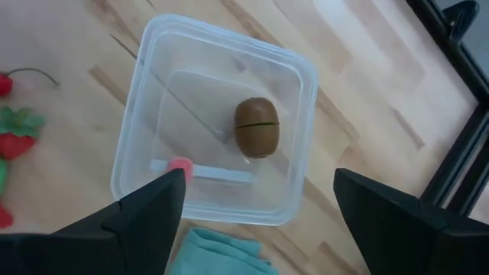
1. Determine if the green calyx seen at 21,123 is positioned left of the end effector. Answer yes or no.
yes
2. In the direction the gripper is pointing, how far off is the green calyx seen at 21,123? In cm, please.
11.9
